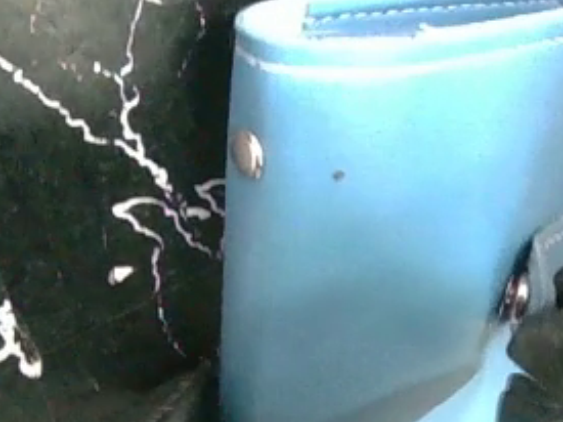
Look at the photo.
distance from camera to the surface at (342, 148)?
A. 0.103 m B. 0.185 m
A
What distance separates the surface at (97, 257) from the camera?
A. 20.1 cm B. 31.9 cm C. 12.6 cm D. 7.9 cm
C
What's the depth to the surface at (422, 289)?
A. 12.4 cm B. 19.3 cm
A
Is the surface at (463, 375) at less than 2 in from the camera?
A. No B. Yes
A
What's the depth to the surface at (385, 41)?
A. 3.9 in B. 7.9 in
A
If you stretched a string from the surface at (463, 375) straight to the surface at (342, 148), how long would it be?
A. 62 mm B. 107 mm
A
